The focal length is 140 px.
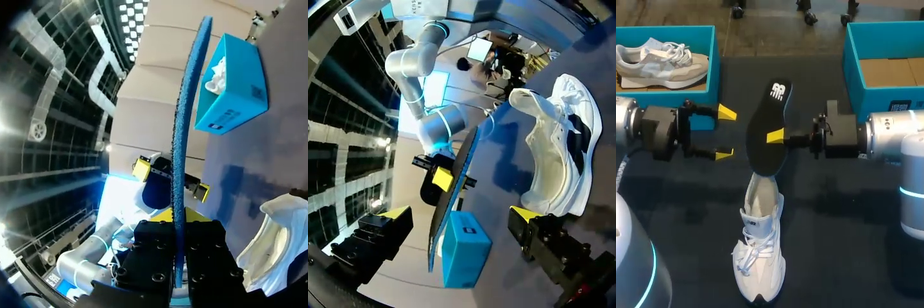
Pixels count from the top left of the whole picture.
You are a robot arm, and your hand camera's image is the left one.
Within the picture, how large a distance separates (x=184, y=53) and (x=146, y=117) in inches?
47.98

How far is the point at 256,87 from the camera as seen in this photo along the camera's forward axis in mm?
257

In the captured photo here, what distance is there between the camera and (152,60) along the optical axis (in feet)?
6.150

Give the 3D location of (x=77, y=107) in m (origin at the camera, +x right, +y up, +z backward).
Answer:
(-3.091, 1.779, -4.539)

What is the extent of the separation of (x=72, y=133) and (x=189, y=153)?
4.828 m

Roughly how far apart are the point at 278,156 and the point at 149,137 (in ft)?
5.608

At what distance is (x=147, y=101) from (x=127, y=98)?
1.016 ft

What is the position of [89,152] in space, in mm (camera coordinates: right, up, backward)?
(-3063, 92, -5869)

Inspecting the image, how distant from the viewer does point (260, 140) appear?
0.941 feet

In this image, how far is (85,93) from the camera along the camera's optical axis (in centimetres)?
463.3

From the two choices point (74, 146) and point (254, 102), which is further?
point (74, 146)

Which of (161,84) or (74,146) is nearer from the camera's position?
(161,84)

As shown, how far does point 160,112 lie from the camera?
1771 millimetres

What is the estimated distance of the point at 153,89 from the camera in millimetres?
1779

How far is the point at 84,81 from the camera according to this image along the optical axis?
4.366m

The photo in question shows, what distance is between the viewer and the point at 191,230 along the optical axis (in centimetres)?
7.3

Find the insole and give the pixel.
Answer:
(184,128)

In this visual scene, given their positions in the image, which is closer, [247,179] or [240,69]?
[240,69]
